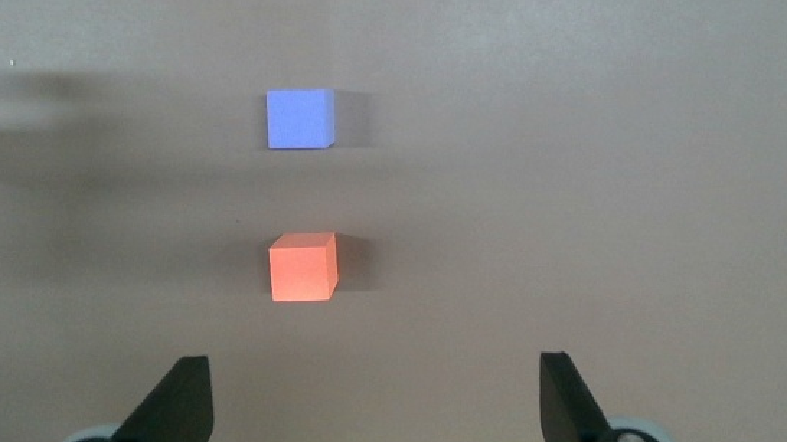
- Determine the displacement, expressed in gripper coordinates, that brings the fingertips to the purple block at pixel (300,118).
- 10.0 cm left; 5.5 cm up; 41.5 cm forward
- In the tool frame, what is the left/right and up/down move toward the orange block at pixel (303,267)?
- 10.2 cm left; 10.4 cm down
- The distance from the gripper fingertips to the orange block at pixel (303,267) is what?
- 44.8 cm
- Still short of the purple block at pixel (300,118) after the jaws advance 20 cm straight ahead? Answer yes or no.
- Yes
